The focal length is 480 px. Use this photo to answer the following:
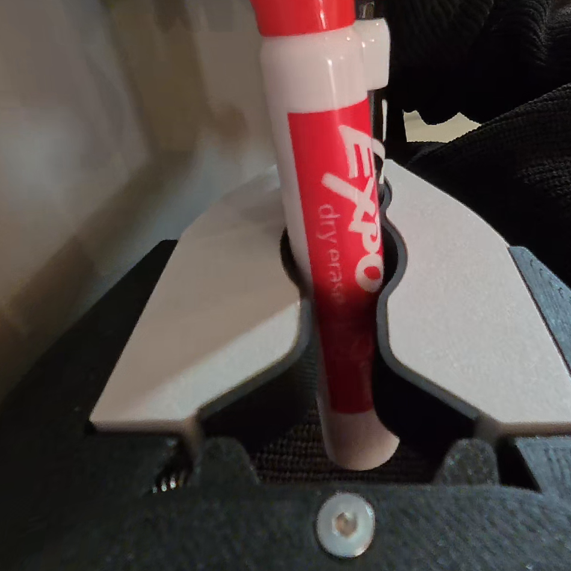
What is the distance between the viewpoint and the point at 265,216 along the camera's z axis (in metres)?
0.10

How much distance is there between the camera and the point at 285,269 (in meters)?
0.09

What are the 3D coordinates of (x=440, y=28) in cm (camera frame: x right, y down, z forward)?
(10.2, -16.9, 28.0)

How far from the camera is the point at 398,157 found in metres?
0.31

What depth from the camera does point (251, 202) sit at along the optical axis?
0.353 ft

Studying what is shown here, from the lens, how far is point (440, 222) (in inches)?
3.79

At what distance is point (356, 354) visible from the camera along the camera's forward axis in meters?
0.10

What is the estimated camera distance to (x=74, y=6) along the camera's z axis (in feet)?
0.36

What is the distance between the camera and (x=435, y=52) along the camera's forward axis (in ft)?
0.97

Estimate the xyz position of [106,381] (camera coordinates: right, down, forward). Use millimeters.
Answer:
(-24, 12, 77)

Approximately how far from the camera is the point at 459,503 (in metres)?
0.06

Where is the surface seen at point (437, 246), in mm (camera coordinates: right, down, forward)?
(30, -8, 91)
